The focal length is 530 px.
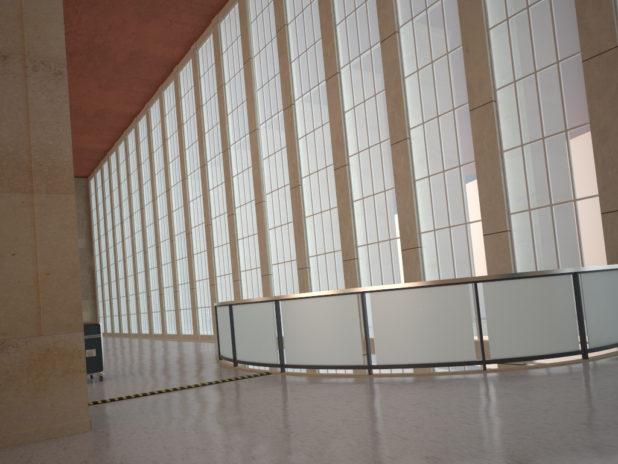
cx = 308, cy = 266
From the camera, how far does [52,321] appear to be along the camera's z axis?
772 cm

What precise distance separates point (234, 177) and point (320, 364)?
733 inches

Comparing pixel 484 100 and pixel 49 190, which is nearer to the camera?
pixel 49 190

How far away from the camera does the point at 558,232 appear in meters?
13.0

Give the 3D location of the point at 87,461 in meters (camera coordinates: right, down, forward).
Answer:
(-2.55, 2.24, 6.15)

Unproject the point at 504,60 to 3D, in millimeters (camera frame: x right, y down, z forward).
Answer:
(5143, -5445, 14068)

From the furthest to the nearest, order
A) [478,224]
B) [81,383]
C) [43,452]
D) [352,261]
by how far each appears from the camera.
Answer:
1. [352,261]
2. [478,224]
3. [81,383]
4. [43,452]

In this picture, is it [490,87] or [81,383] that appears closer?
[81,383]

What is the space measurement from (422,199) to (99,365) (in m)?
10.5

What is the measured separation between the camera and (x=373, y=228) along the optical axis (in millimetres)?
18829

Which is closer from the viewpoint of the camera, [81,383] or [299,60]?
[81,383]

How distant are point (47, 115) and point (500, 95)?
36.7 ft

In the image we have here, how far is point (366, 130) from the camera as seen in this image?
1892cm

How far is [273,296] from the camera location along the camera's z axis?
12.3 m

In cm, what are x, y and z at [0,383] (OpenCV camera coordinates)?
(-421, 159, 730)

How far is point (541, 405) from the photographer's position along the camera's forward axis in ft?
22.5

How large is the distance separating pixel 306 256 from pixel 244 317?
30.1 feet

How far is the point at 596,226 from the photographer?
1221cm

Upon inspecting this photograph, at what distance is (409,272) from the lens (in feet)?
56.4

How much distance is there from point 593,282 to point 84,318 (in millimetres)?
56686

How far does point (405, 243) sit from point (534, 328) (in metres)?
7.68

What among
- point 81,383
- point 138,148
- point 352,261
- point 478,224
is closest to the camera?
point 81,383

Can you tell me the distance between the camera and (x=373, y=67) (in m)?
18.4
